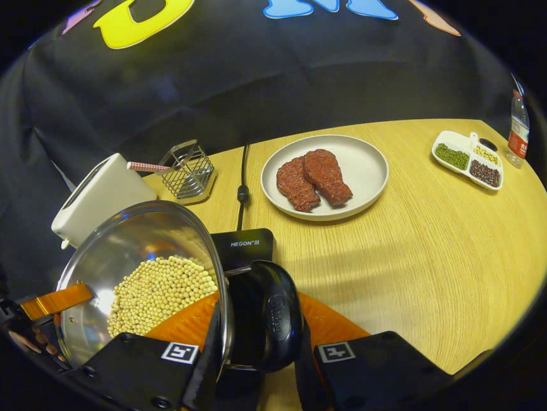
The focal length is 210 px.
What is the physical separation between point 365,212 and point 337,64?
0.386m

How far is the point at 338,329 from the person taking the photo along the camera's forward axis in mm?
83

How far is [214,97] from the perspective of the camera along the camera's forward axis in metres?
0.410

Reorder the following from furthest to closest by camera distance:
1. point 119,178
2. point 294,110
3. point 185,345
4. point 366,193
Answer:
point 294,110
point 119,178
point 366,193
point 185,345

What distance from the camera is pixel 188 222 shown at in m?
0.160

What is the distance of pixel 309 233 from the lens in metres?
0.269

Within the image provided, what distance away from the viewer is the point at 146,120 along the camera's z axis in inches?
17.03

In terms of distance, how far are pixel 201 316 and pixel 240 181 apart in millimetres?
322

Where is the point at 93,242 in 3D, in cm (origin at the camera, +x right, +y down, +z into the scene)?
(-23.1, 5.4, 18.2)

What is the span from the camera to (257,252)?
0.203 metres

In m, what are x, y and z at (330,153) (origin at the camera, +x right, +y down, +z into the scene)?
(0.106, -0.108, 0.353)

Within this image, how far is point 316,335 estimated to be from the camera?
79mm

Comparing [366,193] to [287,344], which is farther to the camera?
[366,193]

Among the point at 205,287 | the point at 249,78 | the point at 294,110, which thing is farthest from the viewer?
the point at 294,110

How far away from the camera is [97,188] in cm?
25.9

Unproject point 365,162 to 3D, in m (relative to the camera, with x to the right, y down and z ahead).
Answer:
(0.162, -0.084, 0.324)

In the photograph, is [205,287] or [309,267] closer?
[205,287]

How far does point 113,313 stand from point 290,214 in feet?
0.935

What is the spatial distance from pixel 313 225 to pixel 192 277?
17.5 centimetres

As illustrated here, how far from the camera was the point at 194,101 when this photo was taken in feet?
1.350

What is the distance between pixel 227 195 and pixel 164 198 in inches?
7.02

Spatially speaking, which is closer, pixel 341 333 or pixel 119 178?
pixel 341 333

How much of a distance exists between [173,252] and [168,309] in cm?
7.4
